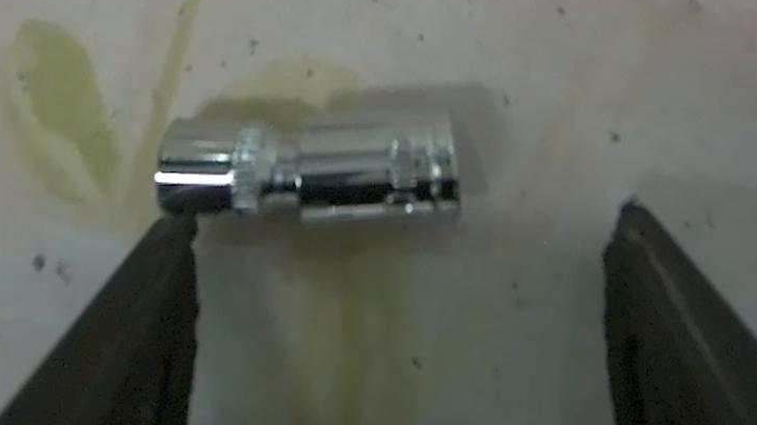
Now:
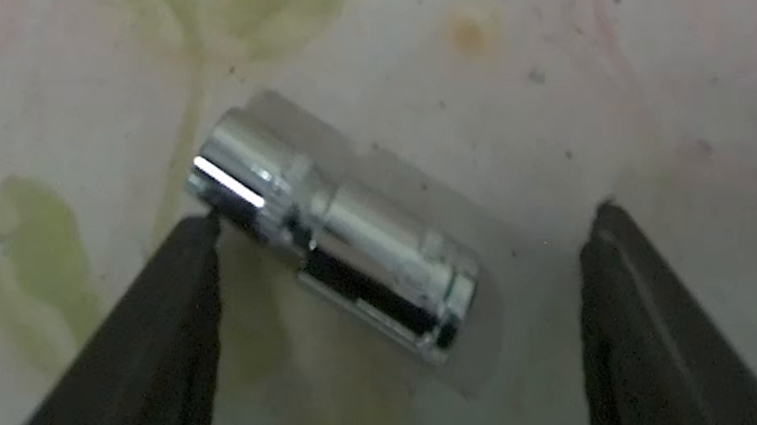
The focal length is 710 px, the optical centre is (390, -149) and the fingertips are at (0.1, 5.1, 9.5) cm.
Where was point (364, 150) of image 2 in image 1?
[362, 4]
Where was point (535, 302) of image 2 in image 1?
[525, 150]
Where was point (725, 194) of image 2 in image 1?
[713, 50]
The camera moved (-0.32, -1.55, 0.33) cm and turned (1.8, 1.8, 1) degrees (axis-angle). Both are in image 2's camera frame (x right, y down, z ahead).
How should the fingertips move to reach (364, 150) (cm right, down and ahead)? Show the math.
Match in image 1: (362, 4)
Lens distortion: small
Corrected for the turn = (362, 4) rotated by (-1.8, -1.8, -1) degrees = (342, 28)
Shift in y = 28 - 150 = -122 px
Pixels from centre = 28 - (-149) = 177 px
Depth = (focal length * move down - pixels from centre * move ahead) / shift = (710 * (-1.55) - 177 * 0.33) / (-122) = (-1100.5 - 58.41) / (-122) = -1158.91 / (-122) = 9.5 cm
Right of the camera: about -0.3 cm
Down from the camera: about 3.7 cm
From the fingertips = (right, down, depth) - fingertips = (-0.3, 3.7, 9.5) - (0.1, 5.1, 9.5) = (-0.4, -1.4, 0.0) cm
Is that point where the fingertips would close? maybe
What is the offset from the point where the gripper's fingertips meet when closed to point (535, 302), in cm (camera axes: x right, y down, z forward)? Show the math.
Match in image 1: (525, 150)
Lens distortion: small
Corrected for the turn = (525, 150) rotated by (-1.8, -1.8, -1) degrees = (509, 173)
Shift in y = 173 - 302 = -129 px
Pixels from centre = 173 - (-149) = 322 px
Depth = (focal length * move down - pixels from centre * move ahead) / shift = (710 * (-1.55) - 322 * 0.33) / (-129) = (-1100.5 - 106.26) / (-129) = -1206.76 / (-129) = 9.4 cm
Right of the camera: about 1.9 cm
Down from the camera: about 5.6 cm
From the fingertips = (right, down, depth) - fingertips = (1.9, 5.6, 9.4) - (0.1, 5.1, 9.5) = (1.8, 0.5, -0.1) cm
Is that point where the fingertips would close? yes
